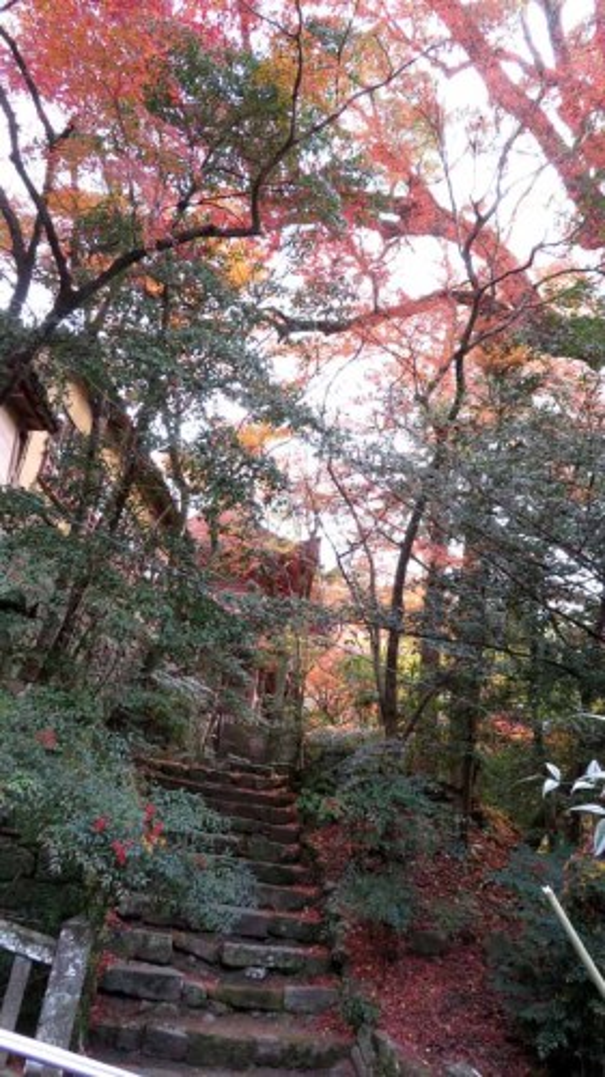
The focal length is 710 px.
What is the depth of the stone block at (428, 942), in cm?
642.2
